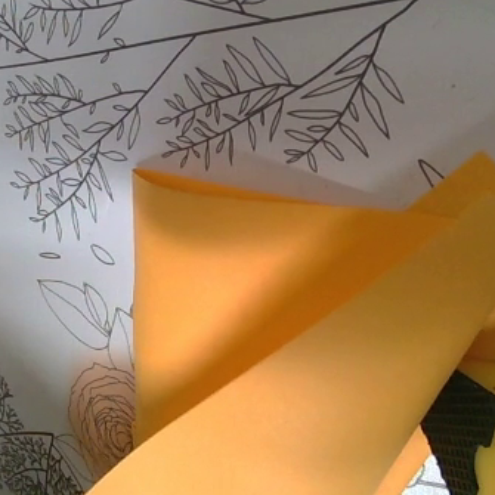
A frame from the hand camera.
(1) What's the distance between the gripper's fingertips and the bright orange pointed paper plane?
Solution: ~0.029 m
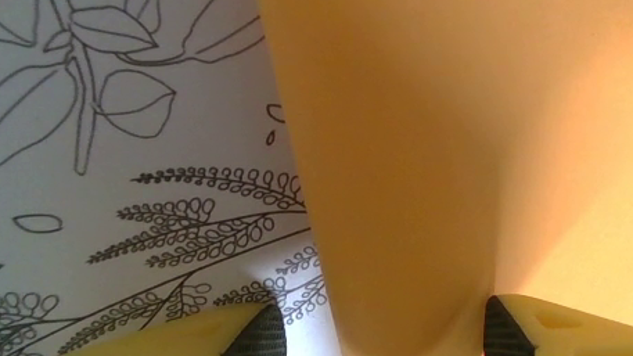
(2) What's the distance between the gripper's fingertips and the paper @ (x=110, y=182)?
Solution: ~0.050 m
